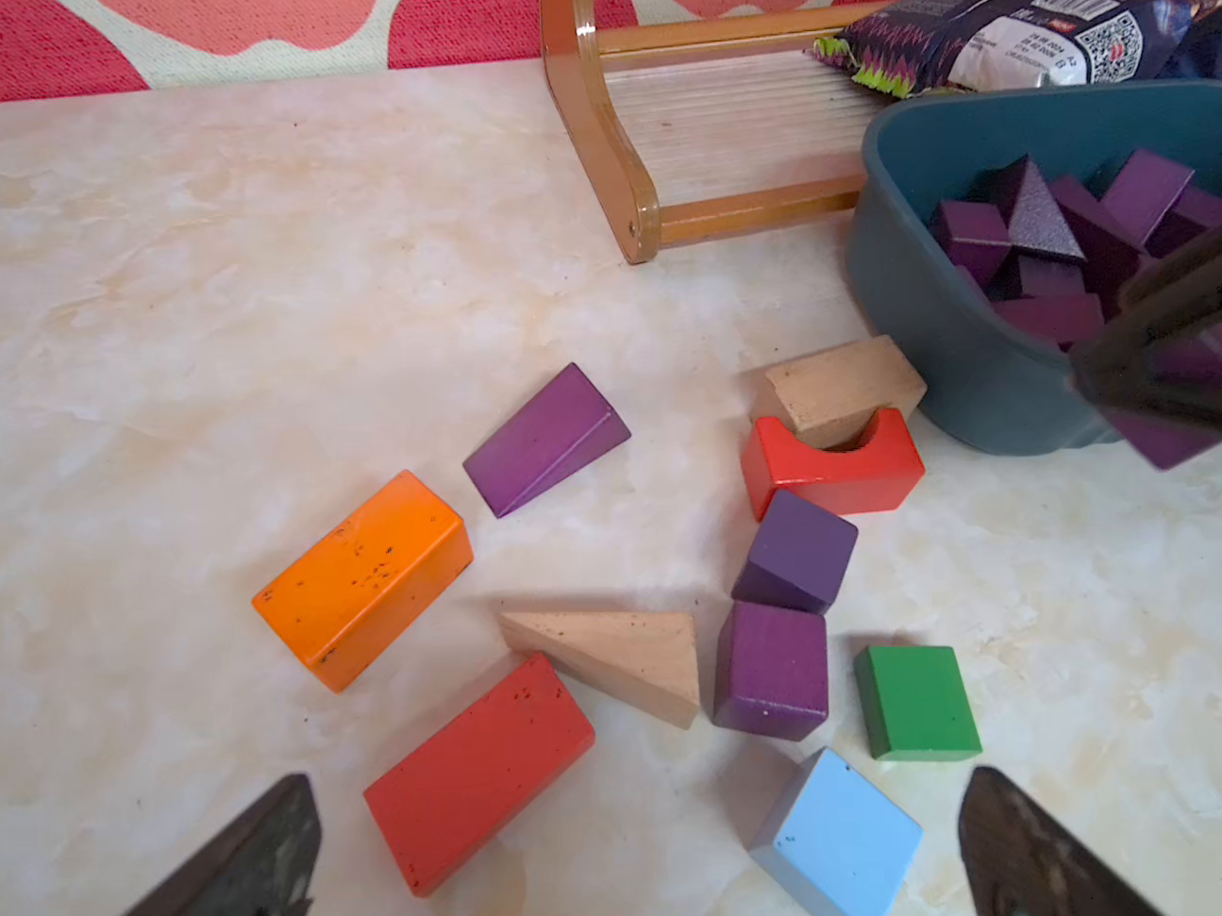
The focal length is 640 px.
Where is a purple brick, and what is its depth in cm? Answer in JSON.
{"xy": [563, 431], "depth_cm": 24.2}
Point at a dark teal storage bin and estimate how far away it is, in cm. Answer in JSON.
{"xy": [1004, 403], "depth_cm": 22.9}
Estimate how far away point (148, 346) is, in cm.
27.5
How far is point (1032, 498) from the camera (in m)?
0.259
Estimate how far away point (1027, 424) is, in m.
0.233
